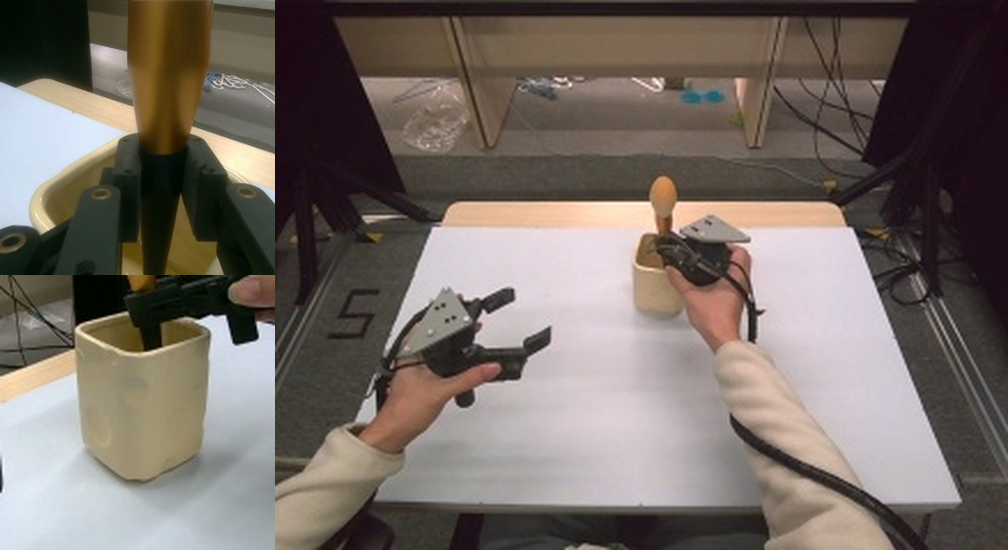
lens-to-cup located at (142, 397) distance: 11.8 inches.
sensor-to-spot at pixel (105, 530) distance: 12.0 inches.
camera range to the spot at pixel (81, 358): 12.8 inches.
the spot at pixel (25, 324) distance from lens: 94.0 inches.
depth of the spot at pixel (104, 403): 12.5 inches.
the spot at pixel (264, 334) z distance from camera: 25.0 inches.
